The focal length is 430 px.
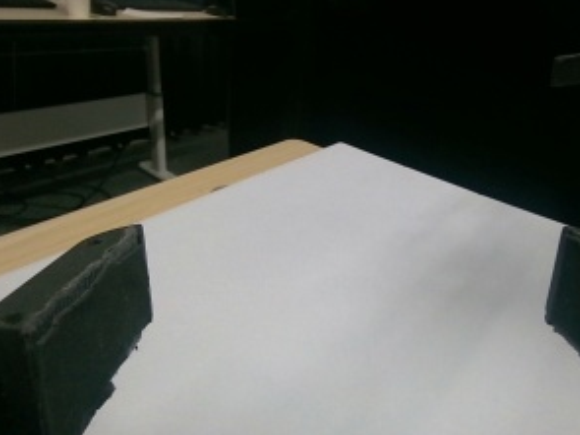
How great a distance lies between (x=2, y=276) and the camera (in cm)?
38.0

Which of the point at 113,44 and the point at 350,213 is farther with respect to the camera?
the point at 113,44

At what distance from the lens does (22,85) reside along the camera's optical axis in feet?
5.691

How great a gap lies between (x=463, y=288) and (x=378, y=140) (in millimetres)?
1028

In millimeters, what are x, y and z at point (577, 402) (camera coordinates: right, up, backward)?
(222, -143, -318)

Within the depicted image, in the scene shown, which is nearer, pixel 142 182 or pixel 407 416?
pixel 407 416

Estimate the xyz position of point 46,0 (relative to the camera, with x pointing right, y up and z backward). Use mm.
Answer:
(-716, 638, -1271)

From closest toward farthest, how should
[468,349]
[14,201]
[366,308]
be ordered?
[468,349] → [366,308] → [14,201]

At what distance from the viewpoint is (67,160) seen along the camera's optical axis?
7.053 feet

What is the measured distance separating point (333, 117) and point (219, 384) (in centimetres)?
131.0

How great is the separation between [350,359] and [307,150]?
48.3 centimetres

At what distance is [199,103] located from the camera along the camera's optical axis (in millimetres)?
2571

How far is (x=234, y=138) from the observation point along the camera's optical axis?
73.93 inches

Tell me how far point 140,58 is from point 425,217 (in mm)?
1933

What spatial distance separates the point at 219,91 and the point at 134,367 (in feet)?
8.277

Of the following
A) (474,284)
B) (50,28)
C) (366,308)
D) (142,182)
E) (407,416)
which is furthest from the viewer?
(142,182)

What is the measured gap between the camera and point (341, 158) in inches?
27.09

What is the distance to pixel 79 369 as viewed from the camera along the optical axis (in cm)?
6.9

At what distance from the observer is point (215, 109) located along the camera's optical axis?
8.754 ft

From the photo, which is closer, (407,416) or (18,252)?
(407,416)

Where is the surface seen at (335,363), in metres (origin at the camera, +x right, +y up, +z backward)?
(0.036, -0.114, -0.332)

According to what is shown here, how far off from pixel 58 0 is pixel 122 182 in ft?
2.721

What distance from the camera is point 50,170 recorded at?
2.041 m
